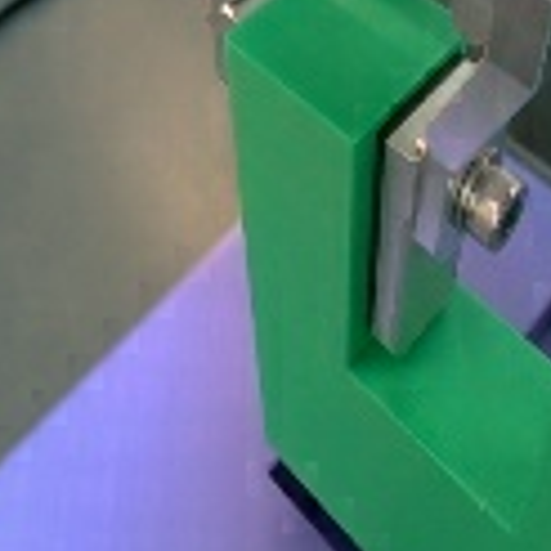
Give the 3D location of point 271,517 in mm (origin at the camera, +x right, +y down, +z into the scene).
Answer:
(-1, 53, 201)

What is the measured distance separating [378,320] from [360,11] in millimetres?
43

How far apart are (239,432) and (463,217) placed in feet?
0.393

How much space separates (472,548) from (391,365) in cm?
3.3

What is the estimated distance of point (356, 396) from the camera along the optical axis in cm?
14.6

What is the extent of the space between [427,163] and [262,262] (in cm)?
4.8

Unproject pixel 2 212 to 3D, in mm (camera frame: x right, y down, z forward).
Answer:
(-132, -22, 349)

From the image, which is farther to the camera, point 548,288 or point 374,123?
point 548,288

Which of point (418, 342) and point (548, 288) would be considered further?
point (548, 288)

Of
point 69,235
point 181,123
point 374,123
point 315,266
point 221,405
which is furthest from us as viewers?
point 181,123

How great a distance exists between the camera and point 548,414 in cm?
13.4

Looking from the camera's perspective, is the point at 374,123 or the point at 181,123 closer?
the point at 374,123

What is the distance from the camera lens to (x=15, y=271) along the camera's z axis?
1.082ft

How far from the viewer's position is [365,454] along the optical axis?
0.506 ft

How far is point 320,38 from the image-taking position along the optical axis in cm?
12.2

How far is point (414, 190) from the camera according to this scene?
0.371 ft

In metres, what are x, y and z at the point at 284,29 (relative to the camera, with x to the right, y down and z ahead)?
(0.002, -0.031, 0.123)

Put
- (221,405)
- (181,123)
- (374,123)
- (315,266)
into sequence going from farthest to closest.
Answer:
1. (181,123)
2. (221,405)
3. (315,266)
4. (374,123)

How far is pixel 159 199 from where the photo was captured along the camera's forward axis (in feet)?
1.129

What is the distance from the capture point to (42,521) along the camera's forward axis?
0.677 ft

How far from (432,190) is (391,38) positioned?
0.022 m

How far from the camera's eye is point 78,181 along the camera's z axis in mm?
355

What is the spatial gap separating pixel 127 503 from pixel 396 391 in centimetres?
10.1
